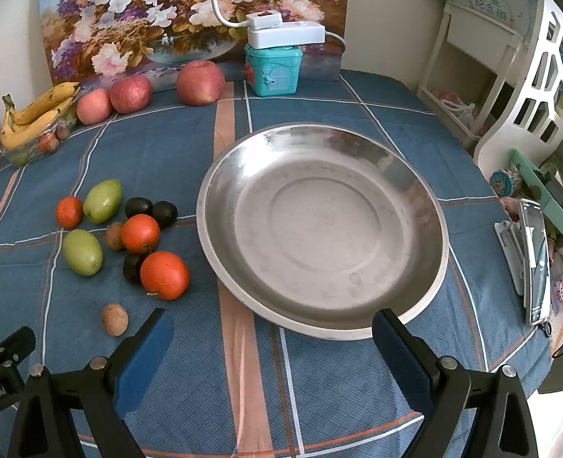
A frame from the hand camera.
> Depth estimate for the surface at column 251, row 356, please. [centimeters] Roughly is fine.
17cm
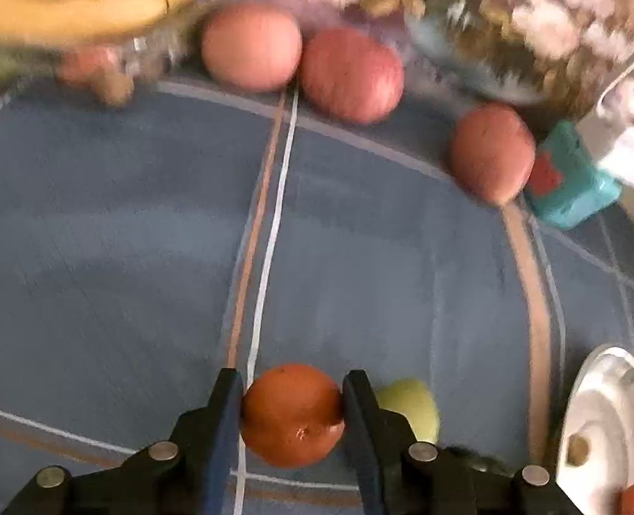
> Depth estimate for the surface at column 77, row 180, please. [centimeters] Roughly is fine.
17cm
